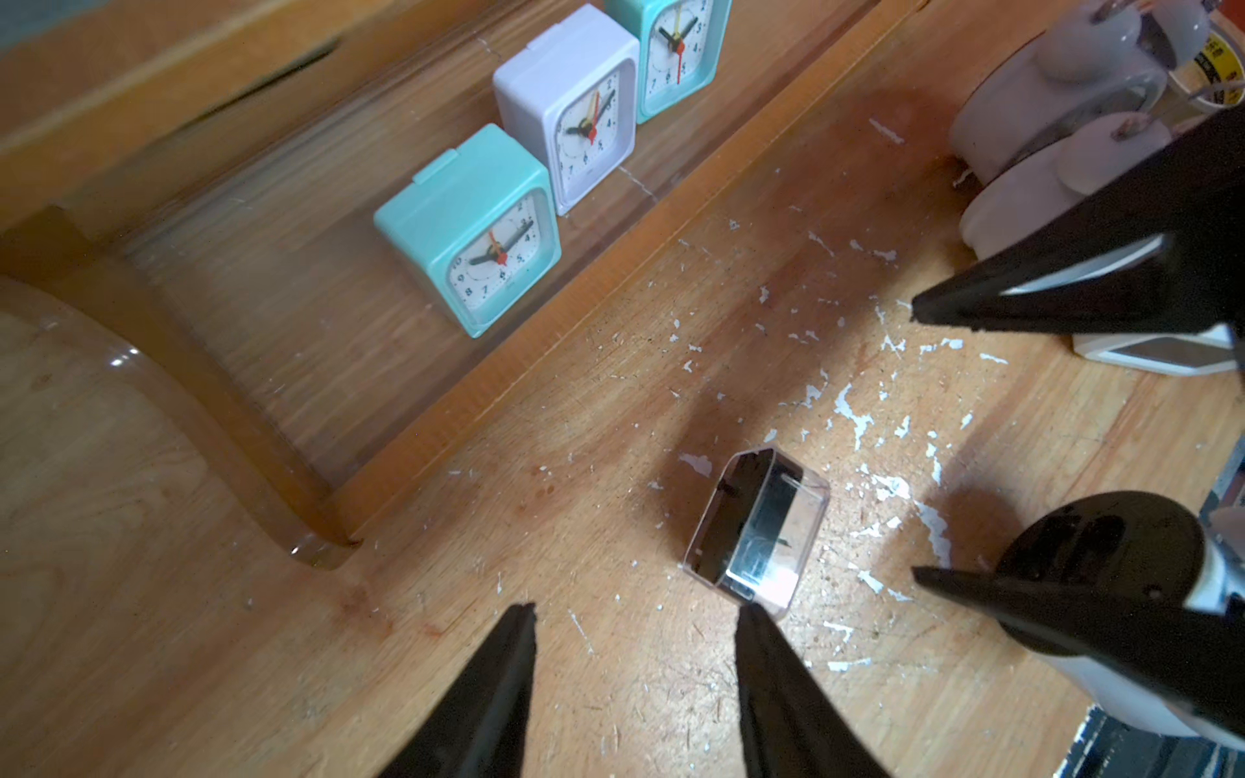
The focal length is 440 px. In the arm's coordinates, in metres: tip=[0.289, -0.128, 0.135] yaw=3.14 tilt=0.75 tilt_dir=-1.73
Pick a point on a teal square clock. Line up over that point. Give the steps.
Teal square clock: pixel (469, 222)
Going straight down, the gripper lands at: (593, 559)
Gap right in the image ≈ -0.052 m
Gap up in the image ≈ 0.115 m
Image right, in the arm's axes = (cos(yaw), sin(yaw)) = (cos(3.14), sin(3.14)) = (-1.000, 0.002)
Image up, in the arm's axes = (-sin(yaw), cos(yaw)) = (-0.002, -1.000)
Move = gap right · image right + gap up · image up = -0.052 · (-1.000, 0.002) + 0.115 · (-0.002, -1.000) = (0.052, -0.115) m
Goal = tip + move = (0.289, -0.128) + (0.052, -0.115) = (0.341, -0.243) m
Length of the move = √(0.052² + (-0.115)²) = 0.126 m
Already lined up (within 0.02 m)? 0.126 ≥ 0.02, so no
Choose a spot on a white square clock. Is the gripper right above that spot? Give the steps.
White square clock: pixel (564, 87)
Going straight down, the gripper lands at: (593, 559)
Gap right in the image ≈ -0.020 m
Gap up in the image ≈ 0.176 m
Image right, in the arm's axes = (cos(yaw), sin(yaw)) = (cos(3.14), sin(3.14)) = (-1.000, 0.002)
Image up, in the arm's axes = (-sin(yaw), cos(yaw)) = (-0.002, -1.000)
Move = gap right · image right + gap up · image up = -0.020 · (-1.000, 0.002) + 0.176 · (-0.002, -1.000) = (0.020, -0.176) m
Goal = tip + move = (0.289, -0.128) + (0.020, -0.176) = (0.309, -0.304) m
Length of the move = √(0.020² + (-0.176)²) = 0.177 m
Lined up (within 0.02 m)? 0.177 ≥ 0.02, so no
